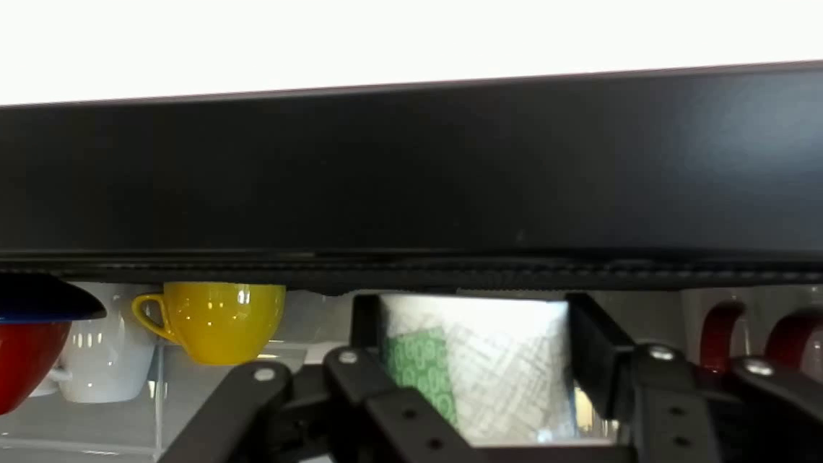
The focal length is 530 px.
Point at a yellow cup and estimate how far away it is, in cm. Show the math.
Location: (219, 316)
Opposite edges: (140, 322), (277, 324)
Size in pixels = √((277 − 140)² + (324 − 322)²) = 137 px
Physical size ≈ 10.7 cm
Distance = focal length × physical size / size in pixels = 530 × 10.7 / 137 = 41.4 cm
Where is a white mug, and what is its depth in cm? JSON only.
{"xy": [98, 374], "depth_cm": 44.1}
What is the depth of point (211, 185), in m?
0.159
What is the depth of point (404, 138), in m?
0.148
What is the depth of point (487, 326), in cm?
15.0
